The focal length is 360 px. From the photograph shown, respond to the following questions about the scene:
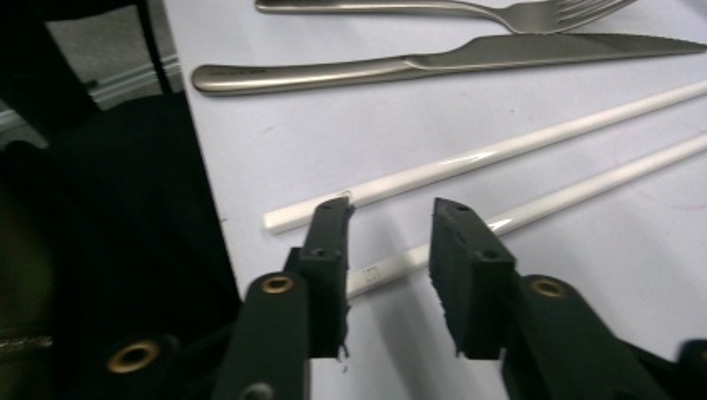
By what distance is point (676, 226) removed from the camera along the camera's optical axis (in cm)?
12.5

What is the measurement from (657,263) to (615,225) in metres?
0.017

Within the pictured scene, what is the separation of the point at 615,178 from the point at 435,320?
8.7 centimetres

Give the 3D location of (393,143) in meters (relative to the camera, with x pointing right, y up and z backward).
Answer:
(0.017, 0.024, -0.154)

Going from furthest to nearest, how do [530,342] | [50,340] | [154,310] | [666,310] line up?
[154,310] > [50,340] > [666,310] > [530,342]

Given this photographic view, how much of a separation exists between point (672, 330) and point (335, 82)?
153 millimetres

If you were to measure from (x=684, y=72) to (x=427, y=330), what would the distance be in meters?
0.154

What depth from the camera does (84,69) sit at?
1.097 meters

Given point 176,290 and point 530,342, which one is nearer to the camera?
point 530,342

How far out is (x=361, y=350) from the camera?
4.69 inches

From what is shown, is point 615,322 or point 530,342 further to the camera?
point 615,322

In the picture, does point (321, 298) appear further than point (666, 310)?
No

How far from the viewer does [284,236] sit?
14.0cm

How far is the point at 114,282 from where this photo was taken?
20.3 centimetres

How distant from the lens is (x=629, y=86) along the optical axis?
0.500 ft

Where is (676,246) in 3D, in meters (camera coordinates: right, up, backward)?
(0.110, -0.016, -0.122)

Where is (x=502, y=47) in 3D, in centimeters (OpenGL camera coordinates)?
(6.8, 7.0, -16.5)

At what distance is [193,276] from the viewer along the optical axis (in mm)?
226

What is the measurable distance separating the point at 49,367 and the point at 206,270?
90 mm

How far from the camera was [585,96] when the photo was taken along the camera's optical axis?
0.153 metres

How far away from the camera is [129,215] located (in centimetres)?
22.7

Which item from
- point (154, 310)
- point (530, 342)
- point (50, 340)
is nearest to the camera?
point (530, 342)

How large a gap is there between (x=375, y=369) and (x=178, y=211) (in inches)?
6.82
